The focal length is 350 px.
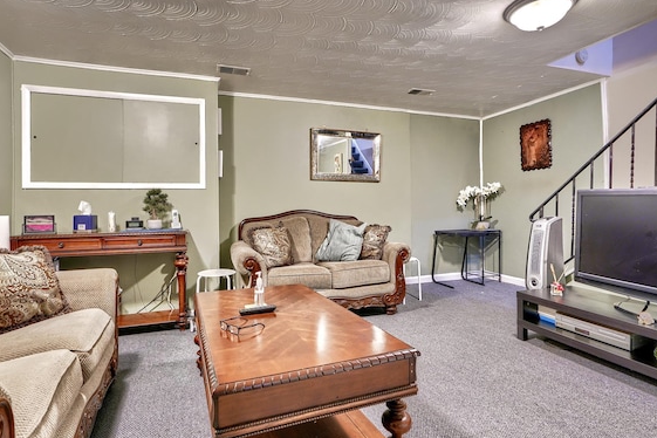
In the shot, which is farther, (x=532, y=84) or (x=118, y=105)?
(x=532, y=84)

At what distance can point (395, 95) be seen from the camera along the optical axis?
14.4 feet

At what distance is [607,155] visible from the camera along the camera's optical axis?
4.00 metres

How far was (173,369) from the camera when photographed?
2.32 metres

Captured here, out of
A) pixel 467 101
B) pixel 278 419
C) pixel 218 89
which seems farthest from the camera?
pixel 467 101

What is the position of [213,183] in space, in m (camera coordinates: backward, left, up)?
(-3.68, 1.22, 0.38)

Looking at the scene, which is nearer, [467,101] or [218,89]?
[218,89]

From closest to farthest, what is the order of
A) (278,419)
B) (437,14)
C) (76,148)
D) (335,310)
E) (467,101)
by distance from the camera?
(278,419) → (335,310) → (437,14) → (76,148) → (467,101)

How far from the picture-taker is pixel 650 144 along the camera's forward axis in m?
3.94

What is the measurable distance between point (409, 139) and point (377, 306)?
2581 millimetres

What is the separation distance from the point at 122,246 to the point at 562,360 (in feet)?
11.6

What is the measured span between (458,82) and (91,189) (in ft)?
13.1

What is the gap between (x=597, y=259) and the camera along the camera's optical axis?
2666 millimetres

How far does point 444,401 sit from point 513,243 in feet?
12.2

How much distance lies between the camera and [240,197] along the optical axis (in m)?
4.19

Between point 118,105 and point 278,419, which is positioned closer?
point 278,419

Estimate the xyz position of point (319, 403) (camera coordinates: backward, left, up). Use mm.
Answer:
(-1169, 33, -620)

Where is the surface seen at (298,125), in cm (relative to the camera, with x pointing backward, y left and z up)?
(-445, 39, 118)

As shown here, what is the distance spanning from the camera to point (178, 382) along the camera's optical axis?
2.14m

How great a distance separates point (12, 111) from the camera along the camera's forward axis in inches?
120

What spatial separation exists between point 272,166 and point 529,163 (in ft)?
11.2

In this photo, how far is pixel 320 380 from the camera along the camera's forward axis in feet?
3.84

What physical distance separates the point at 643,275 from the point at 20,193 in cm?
495
